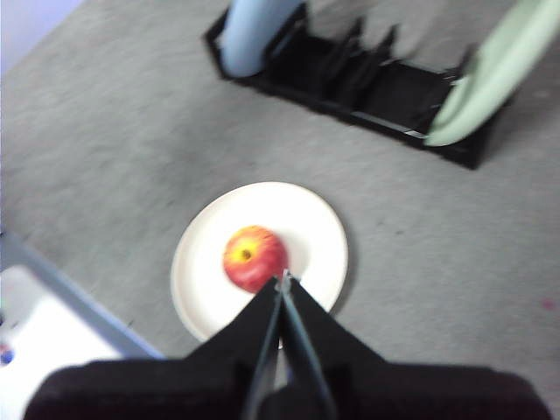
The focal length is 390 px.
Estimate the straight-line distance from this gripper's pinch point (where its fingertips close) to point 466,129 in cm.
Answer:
31.9

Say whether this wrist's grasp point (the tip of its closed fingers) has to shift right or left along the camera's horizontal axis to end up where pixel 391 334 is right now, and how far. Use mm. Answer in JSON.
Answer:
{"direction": "right", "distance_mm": 108}

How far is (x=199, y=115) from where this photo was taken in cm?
60.2

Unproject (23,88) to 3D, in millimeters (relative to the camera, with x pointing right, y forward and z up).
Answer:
(-479, 718, 218)

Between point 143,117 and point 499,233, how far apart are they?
0.53 meters

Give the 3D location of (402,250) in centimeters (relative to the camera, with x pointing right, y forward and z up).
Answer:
(13.1, 44.8, -4.8)

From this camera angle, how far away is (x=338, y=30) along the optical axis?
62.5 cm

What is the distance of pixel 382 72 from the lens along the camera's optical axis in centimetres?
55.6

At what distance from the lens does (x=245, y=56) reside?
51.2 centimetres

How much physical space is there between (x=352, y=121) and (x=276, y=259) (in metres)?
0.23

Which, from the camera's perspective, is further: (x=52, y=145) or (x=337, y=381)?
(x=52, y=145)

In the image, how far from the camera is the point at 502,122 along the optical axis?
495mm

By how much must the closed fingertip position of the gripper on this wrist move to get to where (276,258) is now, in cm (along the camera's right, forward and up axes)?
(-1.1, 27.8, -2.6)

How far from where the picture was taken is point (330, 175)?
0.51 m

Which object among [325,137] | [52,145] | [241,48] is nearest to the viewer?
[241,48]

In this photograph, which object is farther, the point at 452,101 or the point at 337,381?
the point at 452,101

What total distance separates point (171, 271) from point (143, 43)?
0.45 meters

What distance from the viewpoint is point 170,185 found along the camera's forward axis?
21.82 inches

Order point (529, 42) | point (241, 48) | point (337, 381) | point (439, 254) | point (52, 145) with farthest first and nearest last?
point (52, 145) > point (241, 48) > point (439, 254) > point (529, 42) > point (337, 381)

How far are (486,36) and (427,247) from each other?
1.092 ft

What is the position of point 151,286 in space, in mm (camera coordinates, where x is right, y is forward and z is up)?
(-167, 489, -96)

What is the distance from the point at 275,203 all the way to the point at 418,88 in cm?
25.2

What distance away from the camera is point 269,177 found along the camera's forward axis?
52.9cm

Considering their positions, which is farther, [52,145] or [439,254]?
[52,145]

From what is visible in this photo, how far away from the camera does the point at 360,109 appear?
0.54 meters

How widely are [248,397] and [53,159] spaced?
66.5cm

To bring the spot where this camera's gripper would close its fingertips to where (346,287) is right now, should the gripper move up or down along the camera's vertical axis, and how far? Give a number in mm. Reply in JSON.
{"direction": "down", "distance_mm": 63}
